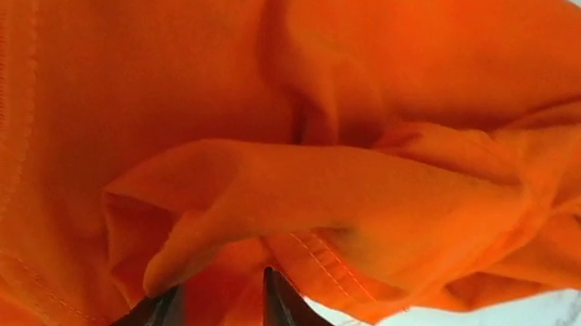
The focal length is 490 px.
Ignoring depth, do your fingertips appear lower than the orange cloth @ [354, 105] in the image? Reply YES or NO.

YES

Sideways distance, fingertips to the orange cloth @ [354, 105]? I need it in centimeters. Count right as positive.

+4.7

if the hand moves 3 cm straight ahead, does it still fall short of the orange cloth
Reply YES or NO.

YES

